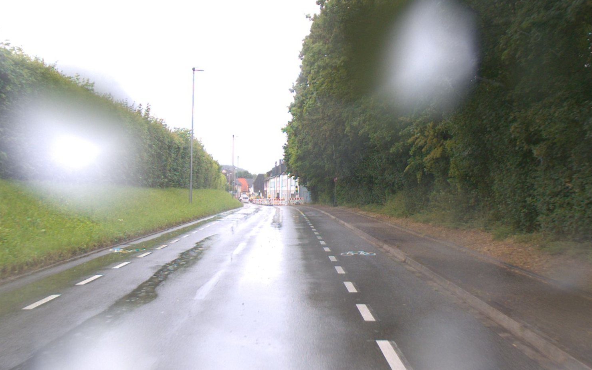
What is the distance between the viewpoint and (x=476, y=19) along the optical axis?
1209 cm

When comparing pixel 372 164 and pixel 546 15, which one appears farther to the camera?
pixel 372 164

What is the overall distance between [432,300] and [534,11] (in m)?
4.32

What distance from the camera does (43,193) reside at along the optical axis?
57.0ft

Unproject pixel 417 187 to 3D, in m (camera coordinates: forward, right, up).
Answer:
(25.84, 4.85, -0.11)

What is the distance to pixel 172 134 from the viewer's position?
144ft

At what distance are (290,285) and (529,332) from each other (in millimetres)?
4233

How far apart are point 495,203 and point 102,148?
1611 cm

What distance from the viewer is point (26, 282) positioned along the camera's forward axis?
10283 mm

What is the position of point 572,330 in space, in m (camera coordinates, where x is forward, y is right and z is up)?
(6.46, 2.78, -1.39)

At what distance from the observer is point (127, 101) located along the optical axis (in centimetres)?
3206

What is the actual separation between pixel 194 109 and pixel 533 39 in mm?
30418

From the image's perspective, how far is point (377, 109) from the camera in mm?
24119

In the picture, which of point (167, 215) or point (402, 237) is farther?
point (167, 215)

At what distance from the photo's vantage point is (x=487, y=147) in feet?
52.2

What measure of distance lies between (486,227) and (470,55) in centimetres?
496

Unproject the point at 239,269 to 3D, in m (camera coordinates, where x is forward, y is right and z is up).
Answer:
(11.90, -1.04, -1.47)

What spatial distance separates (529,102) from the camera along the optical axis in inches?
490

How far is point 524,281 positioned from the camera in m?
9.79

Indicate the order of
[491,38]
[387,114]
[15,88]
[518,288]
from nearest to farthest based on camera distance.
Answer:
[518,288] < [491,38] < [15,88] < [387,114]

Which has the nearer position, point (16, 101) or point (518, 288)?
point (518, 288)

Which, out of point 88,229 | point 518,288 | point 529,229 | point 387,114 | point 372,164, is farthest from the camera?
point 372,164

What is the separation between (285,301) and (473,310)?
7.90 ft
